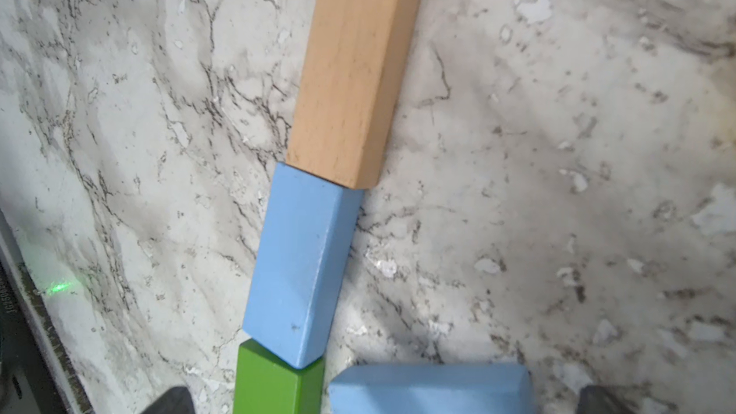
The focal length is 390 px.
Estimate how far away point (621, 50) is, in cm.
9.9
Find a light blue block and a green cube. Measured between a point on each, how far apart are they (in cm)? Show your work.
Light blue block: at (301, 267), depth ≈ 13.0 cm
Green cube: at (276, 404), depth ≈ 13.7 cm
Difference across the image ≈ 4.7 cm
Depth difference = 13.7 - 13.0 = 0.7 cm
Distance = sqrt(difference across the image^2 + depth difference^2) = sqrt(4.7^2 + 0.7^2) = 4.8 cm
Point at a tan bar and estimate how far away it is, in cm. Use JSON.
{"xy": [366, 17], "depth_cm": 11.6}
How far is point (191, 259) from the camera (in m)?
0.179
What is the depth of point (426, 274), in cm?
12.5
